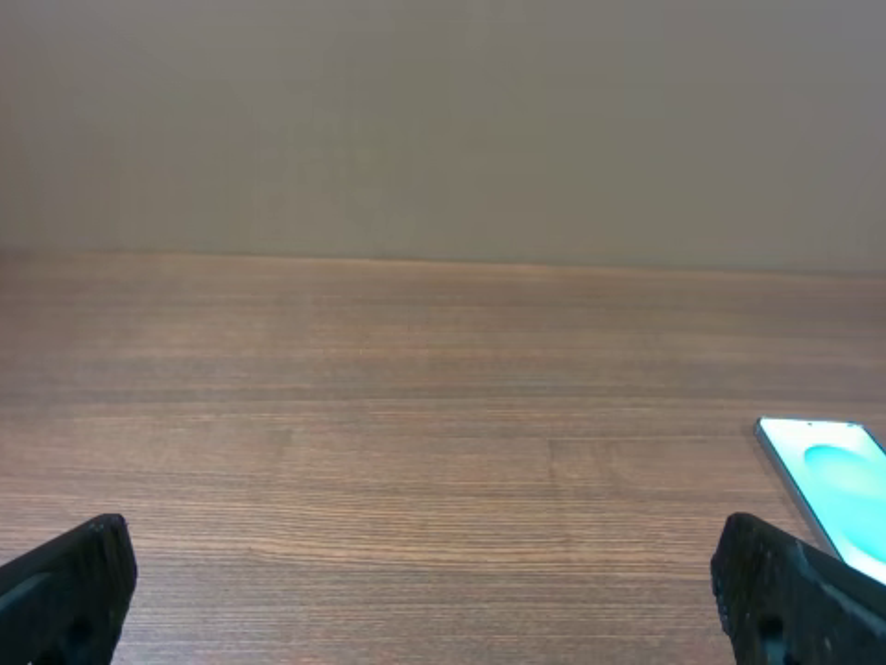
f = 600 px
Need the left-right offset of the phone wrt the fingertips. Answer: Right 0.244 m.
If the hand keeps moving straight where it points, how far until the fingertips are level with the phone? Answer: 0.168 m.
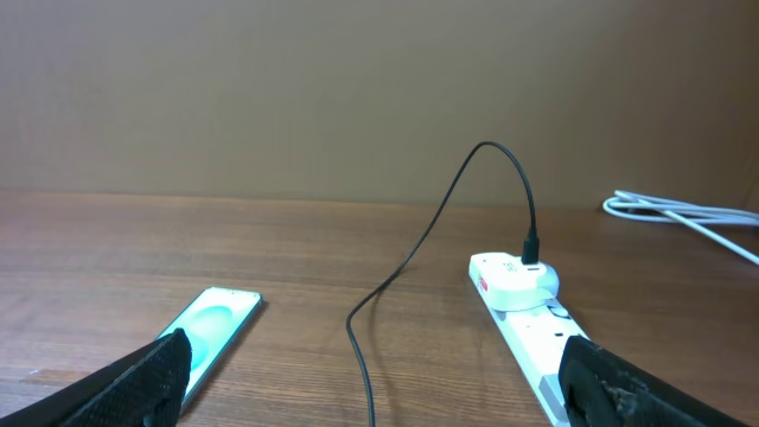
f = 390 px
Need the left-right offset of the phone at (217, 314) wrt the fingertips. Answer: Left 0.158 m.
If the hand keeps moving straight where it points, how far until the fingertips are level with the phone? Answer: 0.231 m.
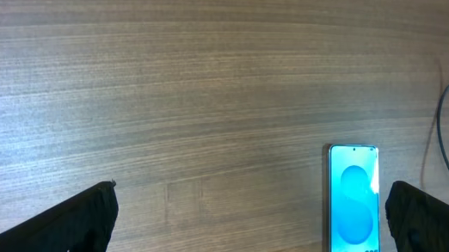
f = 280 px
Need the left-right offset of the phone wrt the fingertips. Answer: Right 0.127 m.
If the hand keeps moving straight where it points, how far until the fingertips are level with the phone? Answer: 0.198 m.
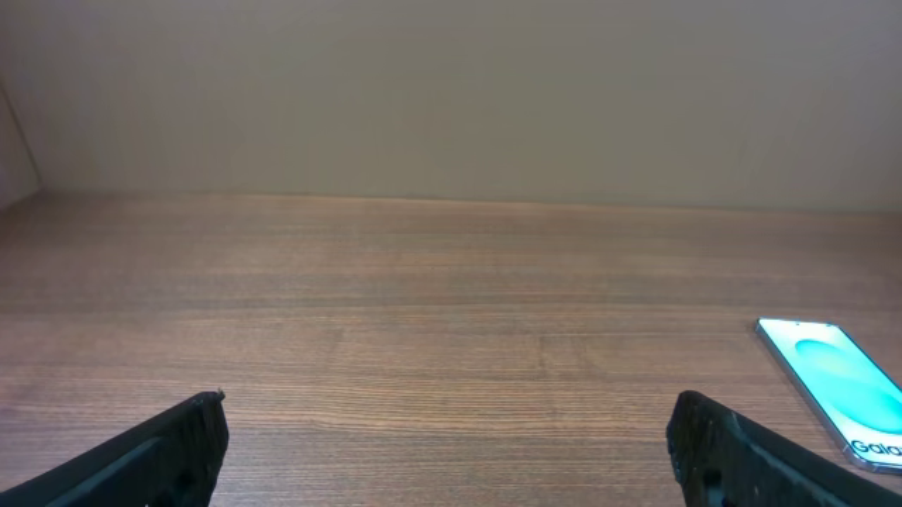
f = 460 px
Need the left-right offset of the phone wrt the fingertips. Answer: Right 0.292 m.
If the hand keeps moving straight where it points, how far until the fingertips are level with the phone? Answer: 0.182 m.
